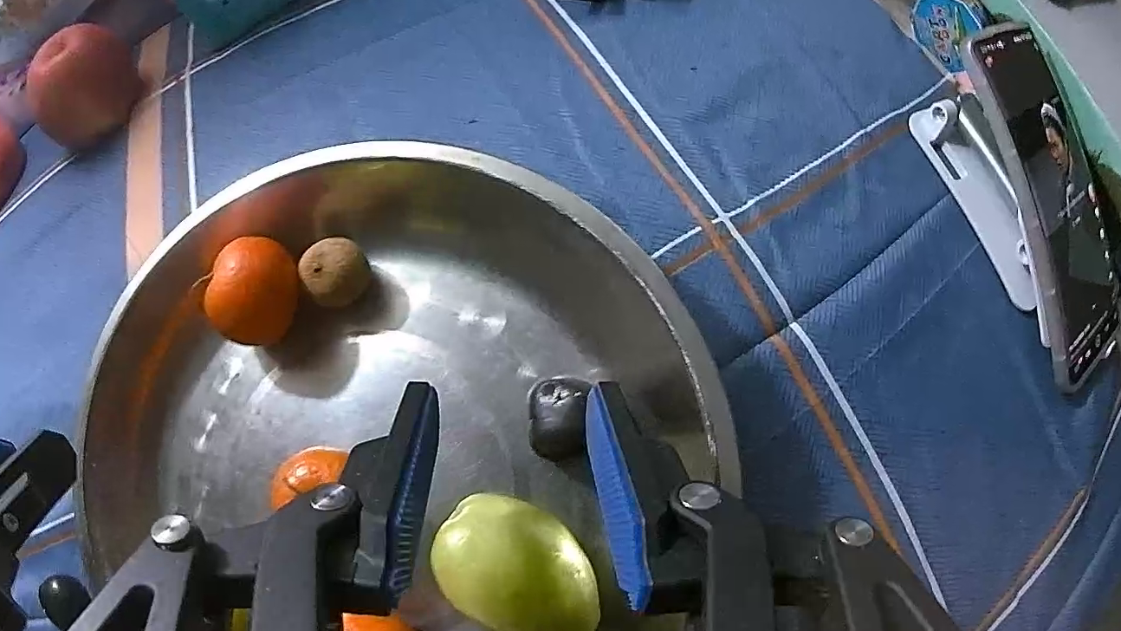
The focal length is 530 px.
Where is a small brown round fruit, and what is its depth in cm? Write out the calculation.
Position in the image: (333, 272)
Edges: (317, 241), (351, 304)
Apparent size = √((351 − 317)² + (304 − 241)²) = 72 px
Real size ≈ 2.6 cm
Depth = focal length × real size / apparent size = 530 × 2.6 / 72 = 19.1 cm
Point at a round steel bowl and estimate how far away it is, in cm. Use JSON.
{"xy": [423, 169], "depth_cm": 18.0}
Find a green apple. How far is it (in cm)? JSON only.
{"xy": [515, 566], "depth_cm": 12.2}
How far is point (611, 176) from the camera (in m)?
0.204
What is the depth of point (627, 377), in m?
0.164
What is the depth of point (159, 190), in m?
0.229
